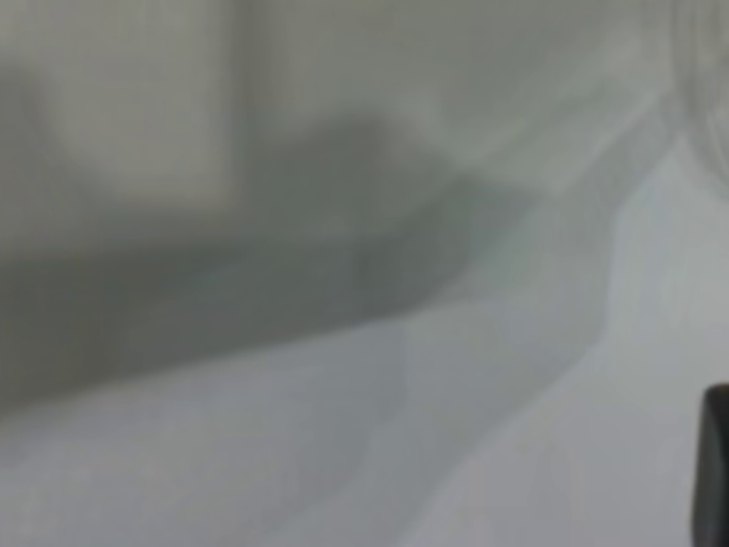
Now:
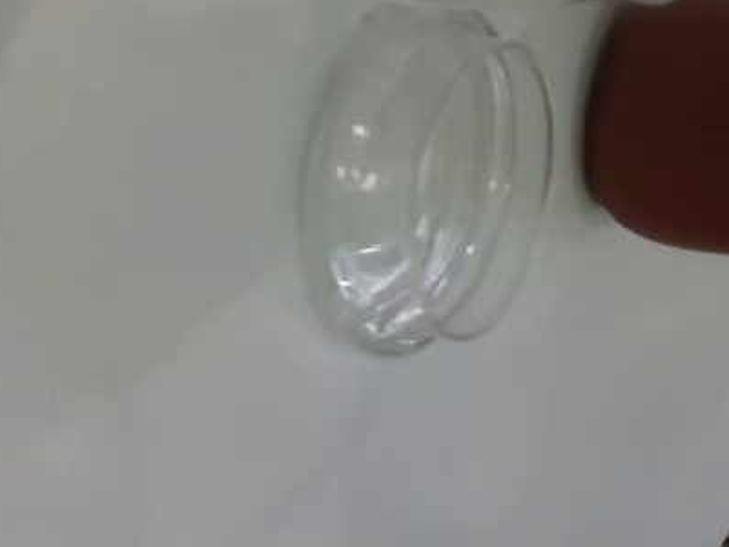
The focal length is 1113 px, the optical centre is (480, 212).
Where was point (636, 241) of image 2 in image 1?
out of view
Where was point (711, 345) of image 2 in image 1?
out of view
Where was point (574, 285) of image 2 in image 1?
out of view
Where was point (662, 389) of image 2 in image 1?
out of view
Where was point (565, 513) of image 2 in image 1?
out of view
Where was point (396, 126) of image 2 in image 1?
out of view
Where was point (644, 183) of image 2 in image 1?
out of view
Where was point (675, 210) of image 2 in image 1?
out of view
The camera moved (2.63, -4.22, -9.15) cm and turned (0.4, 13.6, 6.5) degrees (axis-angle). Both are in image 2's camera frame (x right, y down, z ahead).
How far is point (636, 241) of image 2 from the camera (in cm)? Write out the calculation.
Same point in image 1: out of view, so can't triangulate
Depth ≈ 44.7 cm
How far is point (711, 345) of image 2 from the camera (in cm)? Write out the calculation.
Same point in image 1: out of view, so can't triangulate
Depth ≈ 59.0 cm
